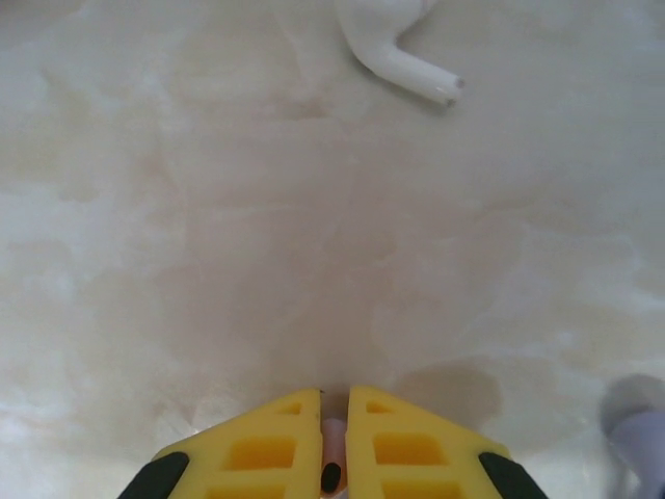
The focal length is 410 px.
point-to-point distance pixel column 169, row 49–pixel column 416, row 131 (m): 0.058
point-to-point distance pixel column 29, row 17–the small pink earbud at column 334, row 443 (m): 0.116
the small pink earbud at column 334, row 443 distance from viewpoint (m): 0.087
the white earbud at column 394, row 63 range from camera (m): 0.084
point-to-point distance pixel column 36, row 116–the white earbud at column 394, row 63 (m): 0.081
lens-to-pixel column 102, row 160 distance (m): 0.093
pixel column 169, row 49 depth (from camera) (m): 0.091
distance from pixel column 102, row 160 to pixel column 468, row 72 (m): 0.085
